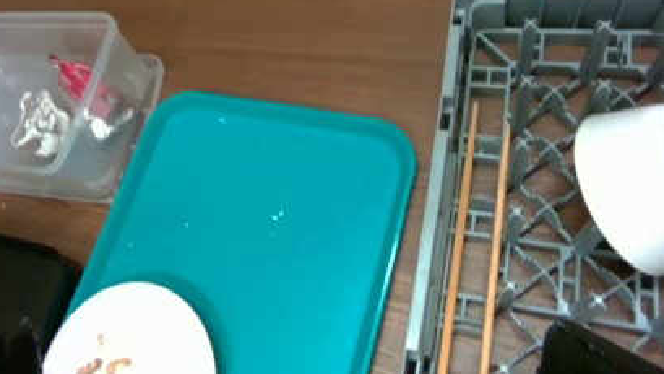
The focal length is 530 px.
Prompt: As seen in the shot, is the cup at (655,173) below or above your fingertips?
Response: Above

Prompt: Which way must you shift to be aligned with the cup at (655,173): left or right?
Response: Right

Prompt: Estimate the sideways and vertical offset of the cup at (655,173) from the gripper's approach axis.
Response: 9.0 inches to the right; 3.0 inches down

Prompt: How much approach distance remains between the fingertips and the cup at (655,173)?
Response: 8.7 inches

